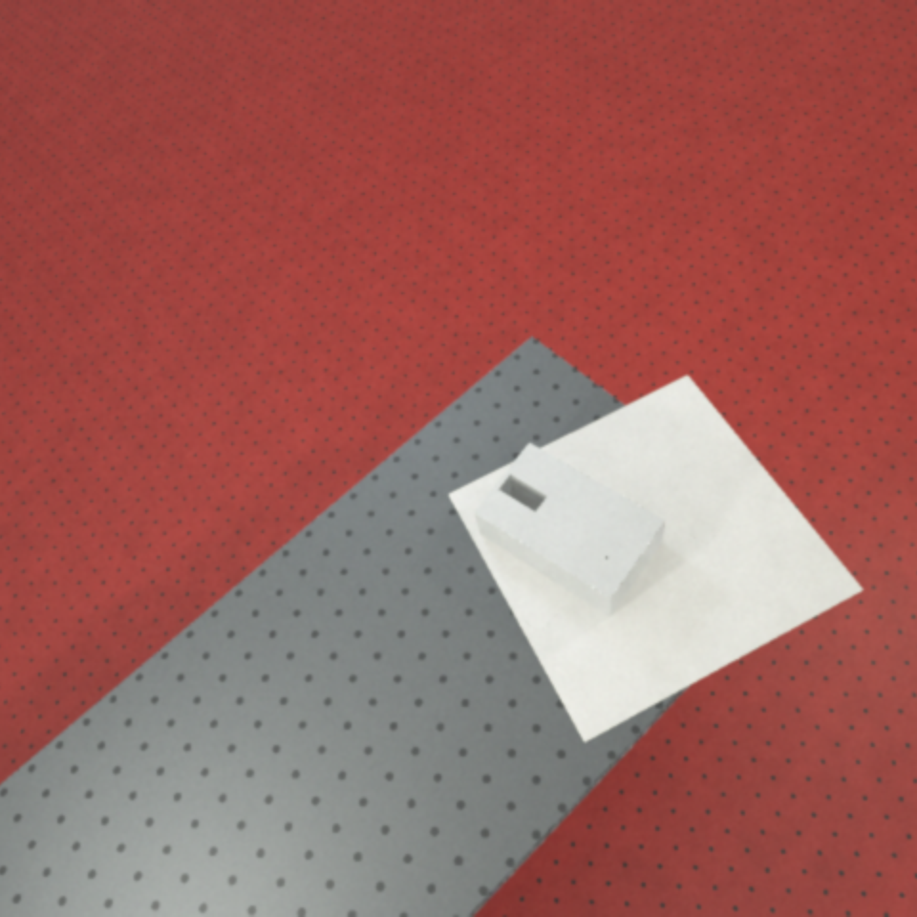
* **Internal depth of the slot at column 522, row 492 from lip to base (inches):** 1.7 inches
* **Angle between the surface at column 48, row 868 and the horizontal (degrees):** 0 degrees
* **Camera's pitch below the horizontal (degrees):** 59 degrees
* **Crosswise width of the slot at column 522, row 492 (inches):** 1.1 inches
